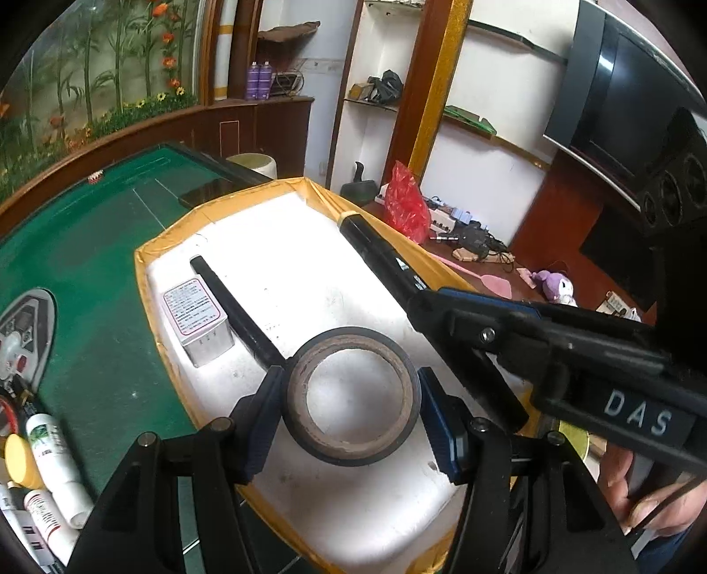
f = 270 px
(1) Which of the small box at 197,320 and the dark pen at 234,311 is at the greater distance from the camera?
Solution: The dark pen
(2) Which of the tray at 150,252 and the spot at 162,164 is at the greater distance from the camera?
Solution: The spot at 162,164
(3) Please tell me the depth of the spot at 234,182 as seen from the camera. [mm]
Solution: 346 mm
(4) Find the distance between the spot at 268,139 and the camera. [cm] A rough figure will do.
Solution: 126 cm
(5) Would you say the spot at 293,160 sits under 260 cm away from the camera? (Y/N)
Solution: Y
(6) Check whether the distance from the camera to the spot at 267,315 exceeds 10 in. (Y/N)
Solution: N
